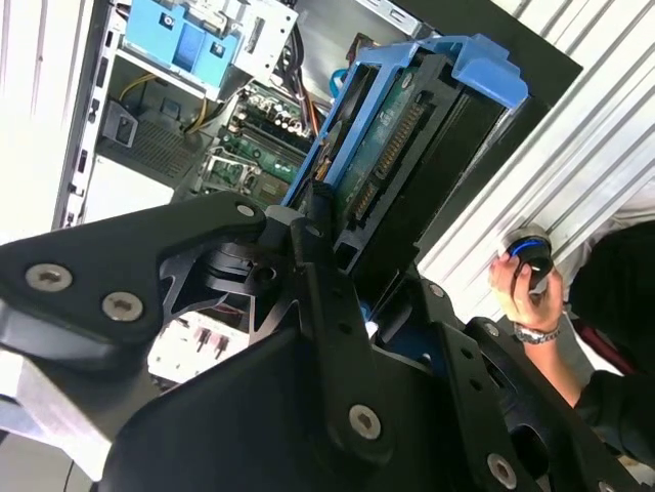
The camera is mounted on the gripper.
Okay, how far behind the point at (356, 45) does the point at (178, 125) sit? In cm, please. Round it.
18 centimetres

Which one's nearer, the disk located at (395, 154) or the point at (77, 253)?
The point at (77, 253)

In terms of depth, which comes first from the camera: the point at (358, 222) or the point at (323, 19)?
The point at (358, 222)

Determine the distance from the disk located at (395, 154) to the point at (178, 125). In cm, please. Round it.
47 centimetres

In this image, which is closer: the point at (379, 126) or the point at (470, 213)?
The point at (379, 126)

